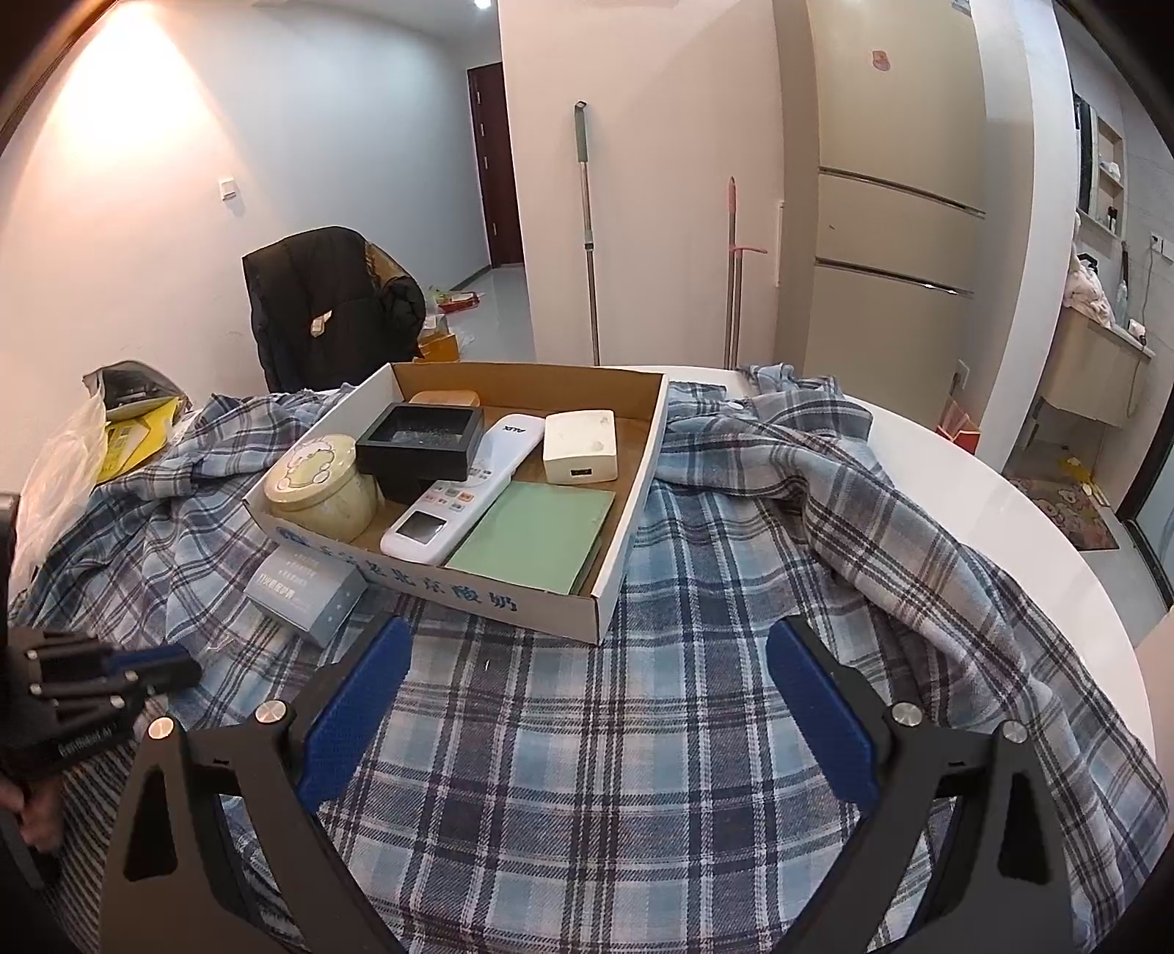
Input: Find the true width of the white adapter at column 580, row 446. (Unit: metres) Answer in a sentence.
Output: The white adapter at column 580, row 446 has a width of 0.045 m.
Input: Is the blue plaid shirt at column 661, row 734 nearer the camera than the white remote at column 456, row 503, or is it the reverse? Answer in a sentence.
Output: Of the blue plaid shirt at column 661, row 734 and the white remote at column 456, row 503, the shallower in depth is the blue plaid shirt.
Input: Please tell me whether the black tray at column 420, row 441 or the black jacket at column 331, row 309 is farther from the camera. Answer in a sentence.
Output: As for the black tray at column 420, row 441 and the black jacket at column 331, row 309, the farther away is the black jacket.
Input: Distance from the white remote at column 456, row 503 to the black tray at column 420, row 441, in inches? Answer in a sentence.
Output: The actual distance between the black tray at column 420, row 441 and the white remote at column 456, row 503 is close to 1.8 in.
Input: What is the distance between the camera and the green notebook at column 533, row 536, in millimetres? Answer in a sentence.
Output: The green notebook at column 533, row 536 appears at a camera distance of 241 mm.
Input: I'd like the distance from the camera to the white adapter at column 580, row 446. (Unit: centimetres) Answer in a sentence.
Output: Relative to the camera, the white adapter at column 580, row 446 sits at a depth of 27.2 cm.
